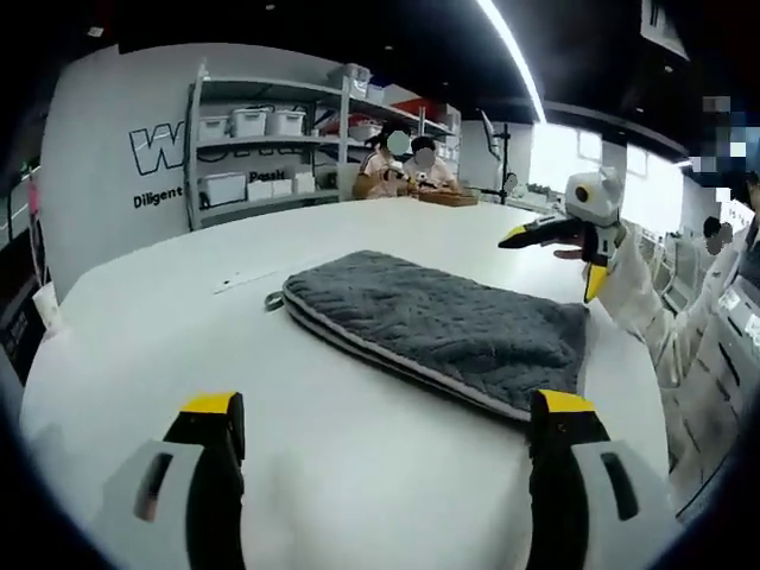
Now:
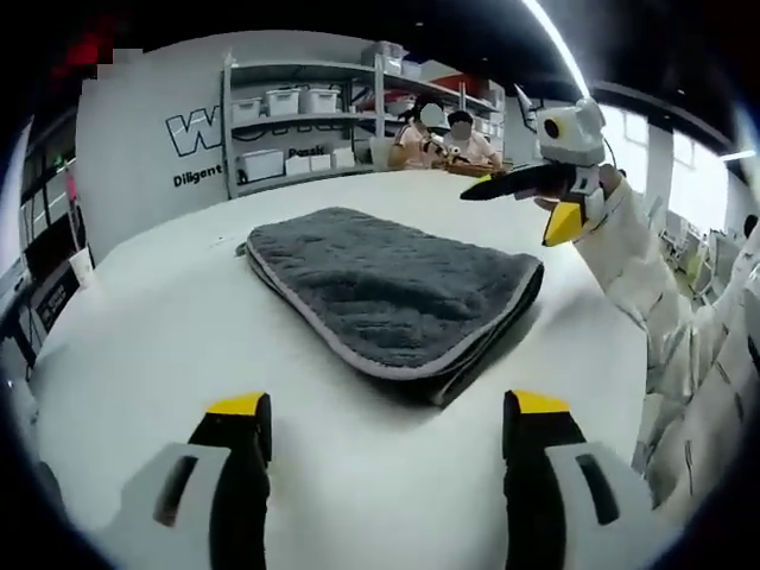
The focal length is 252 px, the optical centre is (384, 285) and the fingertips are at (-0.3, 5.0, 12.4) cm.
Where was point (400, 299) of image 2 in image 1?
[526, 360]
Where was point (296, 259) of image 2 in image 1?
[390, 326]
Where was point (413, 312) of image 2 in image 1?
[538, 369]
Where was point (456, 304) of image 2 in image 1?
[559, 355]
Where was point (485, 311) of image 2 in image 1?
[573, 356]
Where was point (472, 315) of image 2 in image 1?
[567, 361]
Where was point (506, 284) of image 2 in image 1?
[577, 331]
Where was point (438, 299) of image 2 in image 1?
[549, 354]
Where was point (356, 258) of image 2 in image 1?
[453, 320]
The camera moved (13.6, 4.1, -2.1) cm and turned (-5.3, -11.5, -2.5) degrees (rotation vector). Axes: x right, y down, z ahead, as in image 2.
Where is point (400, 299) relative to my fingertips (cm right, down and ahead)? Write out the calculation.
In image 1: (526, 360)
Lens distortion: too large to triangulate
Estimated depth: about 17.7 cm
Right of the camera = (x - centre x) * depth / focal length = (400 - 384) * 17.7 / 252 = 1.1 cm
Down from the camera = (y - centre y) * depth / focal length = (299 - 285) * 17.7 / 252 = 1.0 cm
From the fingertips = (right, down, depth) - fingertips = (1.1, 1.0, 17.7) - (-0.3, 5.0, 12.4) = (1.4, -4.0, 5.3) cm
Between the fingers? no
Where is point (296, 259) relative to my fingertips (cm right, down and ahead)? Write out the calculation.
In image 1: (390, 326)
Lens distortion: small
Corrected for the turn = (390, 326) rotated by (5.3, 11.5, 2.5) degrees = (440, 304)
Disparity in x = 440 - 296 = 144 px
Pixels from centre = 440 - 384 = 56 px
Depth = (focal length * move right - pixels from centre * move ahead) / disparity = (252 * 13.6 - 56 * (-2.1)) / 144 = (3427.2 - (-117.6)) / 144 = 3544.8 / 144 = 24.6 cm
Right of the camera: about -9.1 cm
Down from the camera: about -2.7 cm
From the fingertips = (right, down, depth) - fingertips = (-9.1, -2.7, 24.6) - (-0.3, 5.0, 12.4) = (-8.8, -7.7, 12.2) cm
Between the fingers? no
